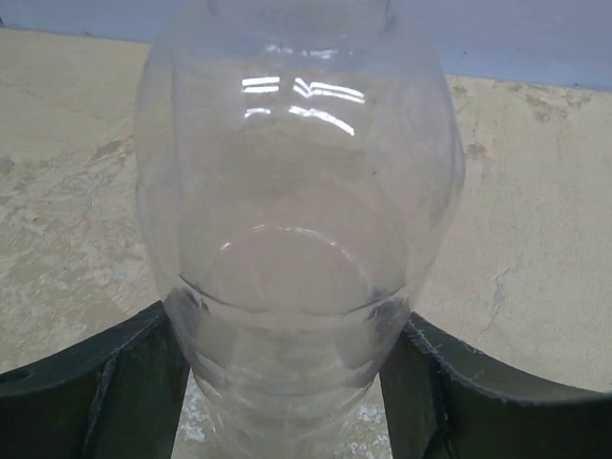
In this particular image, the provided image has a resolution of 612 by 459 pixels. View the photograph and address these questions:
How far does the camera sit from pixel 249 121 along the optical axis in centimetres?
32.0

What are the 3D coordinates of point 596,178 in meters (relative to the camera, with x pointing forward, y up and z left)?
(0.312, 0.039, -0.222)

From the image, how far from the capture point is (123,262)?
23.7cm

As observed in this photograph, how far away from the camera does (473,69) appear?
39.7cm

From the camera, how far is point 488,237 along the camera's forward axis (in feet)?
0.88

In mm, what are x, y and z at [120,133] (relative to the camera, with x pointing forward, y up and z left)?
(303, 71, 136)

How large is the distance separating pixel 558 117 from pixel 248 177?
0.906 ft

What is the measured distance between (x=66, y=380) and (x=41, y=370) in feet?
0.03

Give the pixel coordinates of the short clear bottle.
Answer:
(298,168)

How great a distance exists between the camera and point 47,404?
6.2cm

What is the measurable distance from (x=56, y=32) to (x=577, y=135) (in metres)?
0.48

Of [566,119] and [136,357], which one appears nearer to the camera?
[136,357]

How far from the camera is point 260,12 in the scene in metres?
0.38

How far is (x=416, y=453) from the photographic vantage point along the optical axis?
0.301 feet

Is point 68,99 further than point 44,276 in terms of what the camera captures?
Yes

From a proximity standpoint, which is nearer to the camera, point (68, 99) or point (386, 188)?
point (386, 188)

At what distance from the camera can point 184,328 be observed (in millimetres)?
131

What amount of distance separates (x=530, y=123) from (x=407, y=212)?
0.16 meters
